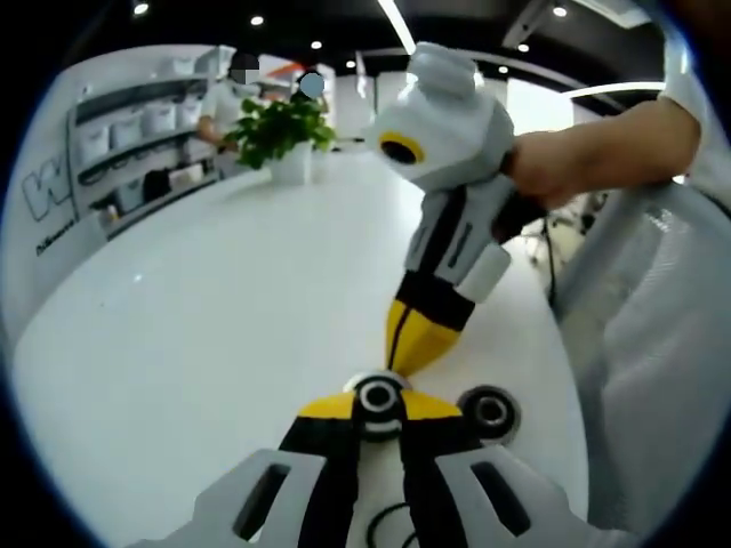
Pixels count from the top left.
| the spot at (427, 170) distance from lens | 13 centimetres. |
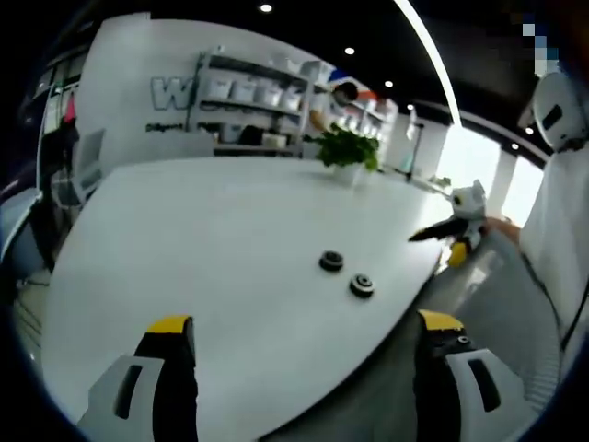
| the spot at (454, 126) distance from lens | 334 centimetres. |
